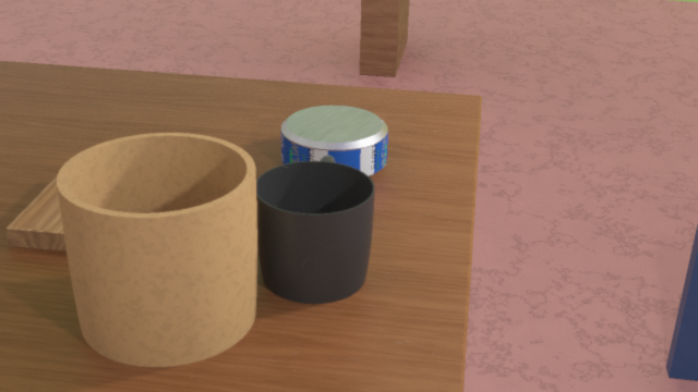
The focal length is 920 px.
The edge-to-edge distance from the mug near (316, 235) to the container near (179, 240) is 0.006 m.
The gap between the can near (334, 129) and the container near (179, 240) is 0.141 m.
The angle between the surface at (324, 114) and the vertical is 90 degrees.
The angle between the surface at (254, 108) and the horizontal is 0 degrees.
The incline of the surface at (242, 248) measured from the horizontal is 89 degrees.
